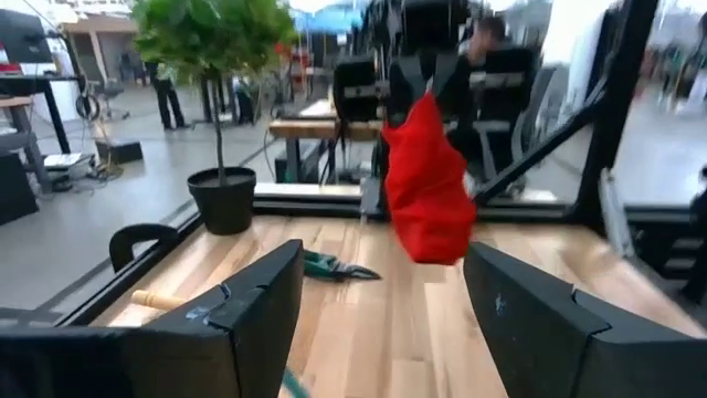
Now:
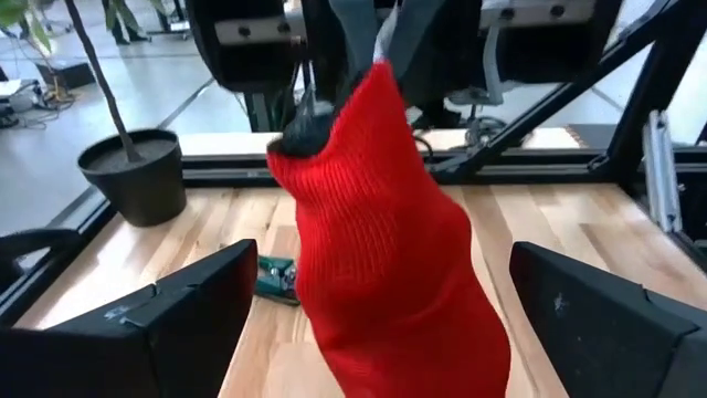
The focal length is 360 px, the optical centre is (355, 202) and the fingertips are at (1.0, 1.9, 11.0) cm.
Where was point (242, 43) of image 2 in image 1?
[356, 97]
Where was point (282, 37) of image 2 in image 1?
[375, 94]
